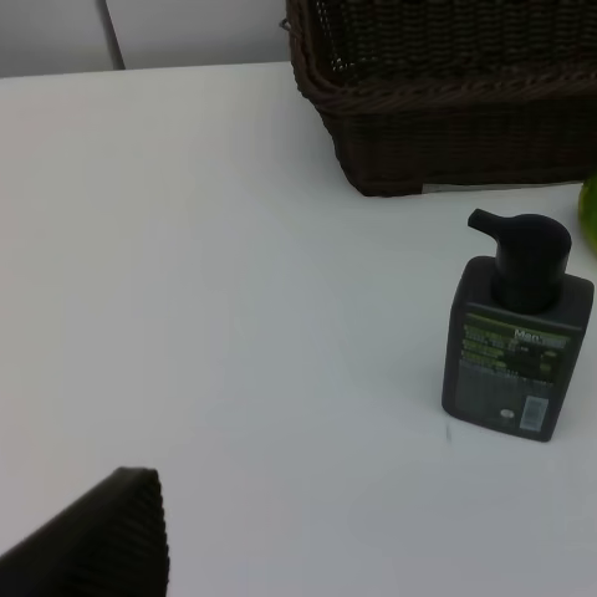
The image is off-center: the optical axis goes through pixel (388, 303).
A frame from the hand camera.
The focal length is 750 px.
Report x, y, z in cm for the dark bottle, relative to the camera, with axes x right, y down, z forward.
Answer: [6.1, 0.4, 34.6]
